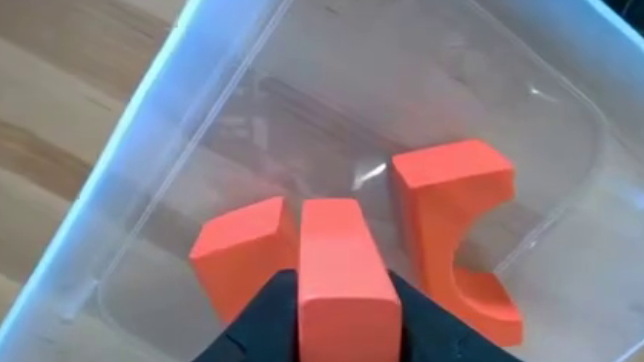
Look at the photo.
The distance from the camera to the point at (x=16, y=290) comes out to 7.5 inches.
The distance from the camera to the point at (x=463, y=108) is 6.7 inches.
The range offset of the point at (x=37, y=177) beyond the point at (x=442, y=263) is 1.0 inches.
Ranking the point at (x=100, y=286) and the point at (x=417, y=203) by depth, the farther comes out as the point at (x=100, y=286).
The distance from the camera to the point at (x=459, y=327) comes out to 3.1 inches.
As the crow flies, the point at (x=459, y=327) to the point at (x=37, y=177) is 6.4 inches.
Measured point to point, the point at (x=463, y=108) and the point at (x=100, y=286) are 6.0 inches apart.
